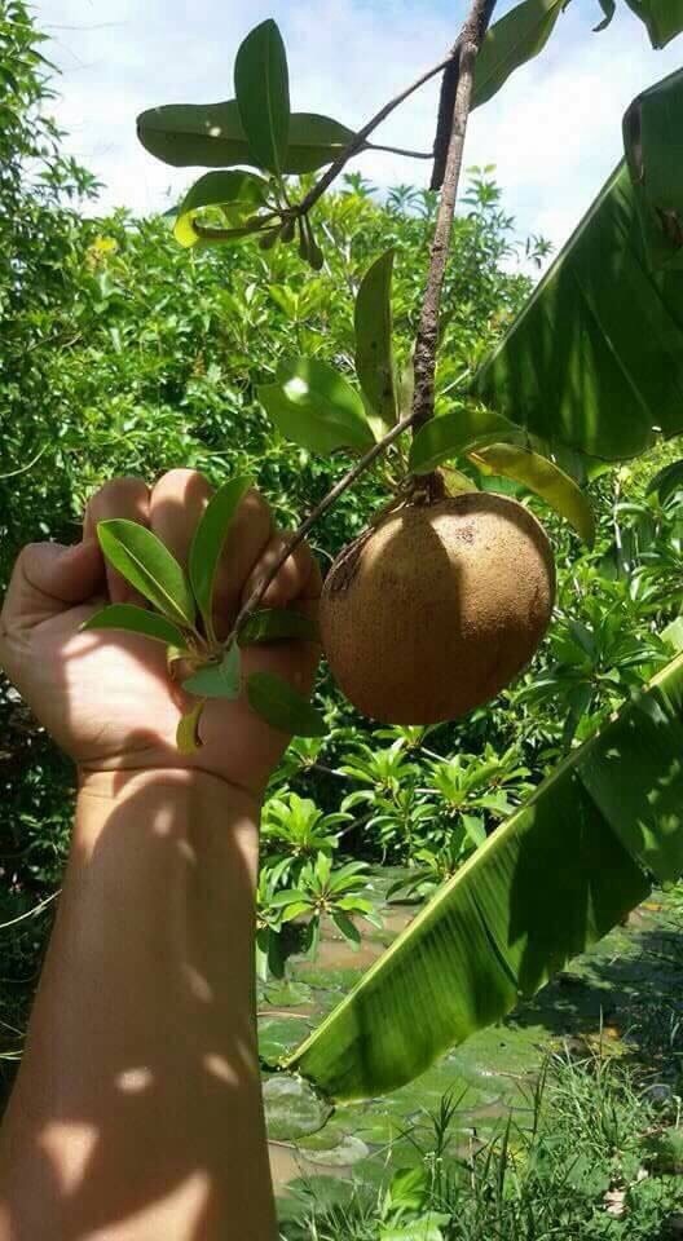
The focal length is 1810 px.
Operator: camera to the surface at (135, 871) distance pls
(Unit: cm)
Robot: Approx. 70.1 cm
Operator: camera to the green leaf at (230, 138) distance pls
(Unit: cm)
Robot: Approx. 68.9 cm
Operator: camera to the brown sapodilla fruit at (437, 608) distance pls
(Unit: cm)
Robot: Approx. 57.6 cm
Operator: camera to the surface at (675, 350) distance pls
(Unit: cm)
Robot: Approx. 89.2 cm
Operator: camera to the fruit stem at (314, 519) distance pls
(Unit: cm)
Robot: Approx. 55.1 cm
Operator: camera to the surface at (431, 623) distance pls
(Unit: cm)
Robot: Approx. 57.5 cm
